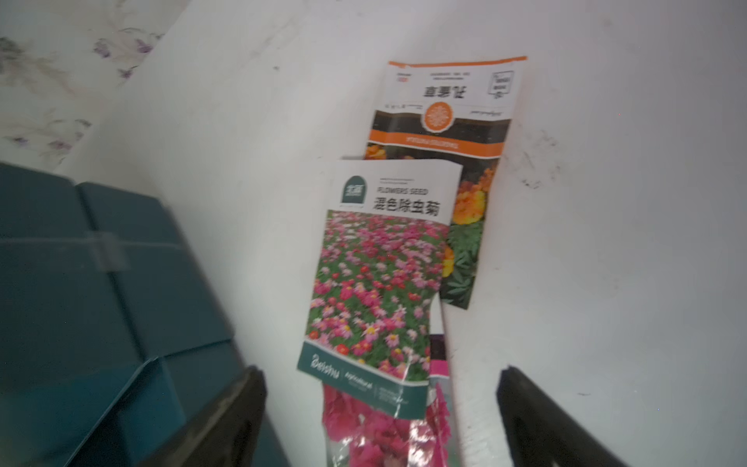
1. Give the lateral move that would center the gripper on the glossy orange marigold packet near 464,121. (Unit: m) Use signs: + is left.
-0.069
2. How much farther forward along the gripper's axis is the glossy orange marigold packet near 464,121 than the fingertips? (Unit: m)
0.154
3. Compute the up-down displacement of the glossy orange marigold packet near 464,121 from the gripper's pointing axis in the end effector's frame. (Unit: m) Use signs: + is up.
0.069
